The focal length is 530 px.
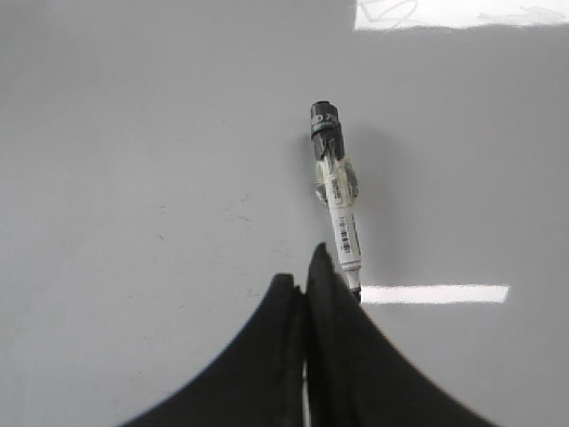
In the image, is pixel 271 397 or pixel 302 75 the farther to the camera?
pixel 302 75

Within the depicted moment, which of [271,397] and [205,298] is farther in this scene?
[205,298]

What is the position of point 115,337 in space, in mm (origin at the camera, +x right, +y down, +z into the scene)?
(-110, 80, 357)

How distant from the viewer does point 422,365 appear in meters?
0.349

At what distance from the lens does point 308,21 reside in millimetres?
400

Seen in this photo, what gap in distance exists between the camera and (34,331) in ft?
1.181

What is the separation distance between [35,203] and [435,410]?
0.364m

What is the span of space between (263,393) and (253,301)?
11.49 inches

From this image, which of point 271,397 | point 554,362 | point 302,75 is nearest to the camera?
point 271,397

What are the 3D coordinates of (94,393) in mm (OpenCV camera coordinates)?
(-120, 114, 351)

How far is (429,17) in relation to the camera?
0.399 meters

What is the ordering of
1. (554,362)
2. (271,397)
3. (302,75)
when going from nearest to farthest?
(271,397) → (554,362) → (302,75)

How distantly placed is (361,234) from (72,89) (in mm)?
234

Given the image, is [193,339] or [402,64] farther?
[402,64]

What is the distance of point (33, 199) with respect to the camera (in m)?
0.377

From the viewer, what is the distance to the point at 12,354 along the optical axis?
14.07 inches

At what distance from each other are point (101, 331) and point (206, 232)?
3.61 inches

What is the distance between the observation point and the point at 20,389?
353mm

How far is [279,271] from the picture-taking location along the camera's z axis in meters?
0.364

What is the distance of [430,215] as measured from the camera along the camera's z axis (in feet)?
1.209

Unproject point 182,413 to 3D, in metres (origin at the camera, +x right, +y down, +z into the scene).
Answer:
(-0.012, 0.024, 0.065)

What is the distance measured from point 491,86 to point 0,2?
37.3 centimetres

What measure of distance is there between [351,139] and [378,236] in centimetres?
7.3
